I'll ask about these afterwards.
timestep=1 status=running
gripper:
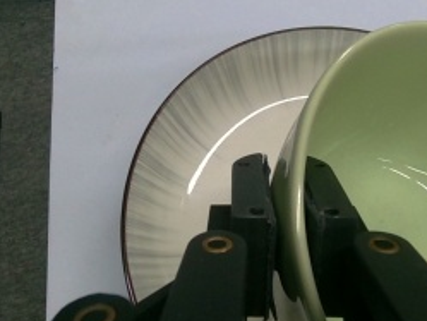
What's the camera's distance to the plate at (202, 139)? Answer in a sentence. The plate at (202, 139) has a depth from the camera of 17.4 centimetres.
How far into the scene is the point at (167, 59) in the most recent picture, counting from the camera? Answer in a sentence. The point at (167, 59) in the most recent picture lies at roughly 20.7 centimetres from the camera.
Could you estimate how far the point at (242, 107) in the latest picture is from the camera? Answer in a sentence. The point at (242, 107) in the latest picture sits 18.0 centimetres from the camera.
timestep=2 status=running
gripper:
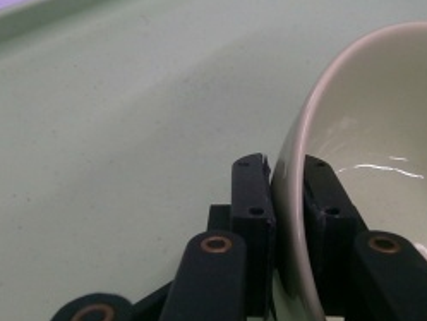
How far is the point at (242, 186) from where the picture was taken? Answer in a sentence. The image puts the point at (242, 186) at a depth of 8.7 centimetres.
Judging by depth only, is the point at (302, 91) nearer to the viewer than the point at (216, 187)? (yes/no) No
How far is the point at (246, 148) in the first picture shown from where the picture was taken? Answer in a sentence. The range from the camera to the point at (246, 148) in the first picture shown is 17.7 centimetres.
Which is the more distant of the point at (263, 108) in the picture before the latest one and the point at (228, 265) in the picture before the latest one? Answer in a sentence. Between the point at (263, 108) in the picture before the latest one and the point at (228, 265) in the picture before the latest one, the object deeper in the scene is the point at (263, 108) in the picture before the latest one.
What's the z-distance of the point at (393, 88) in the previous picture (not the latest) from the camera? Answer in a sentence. The estimated depth of the point at (393, 88) in the previous picture (not the latest) from the camera is 11.2 centimetres.
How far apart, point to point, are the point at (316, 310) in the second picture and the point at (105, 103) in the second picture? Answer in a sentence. The straight-line distance between the point at (316, 310) in the second picture and the point at (105, 103) in the second picture is 10.4 centimetres.
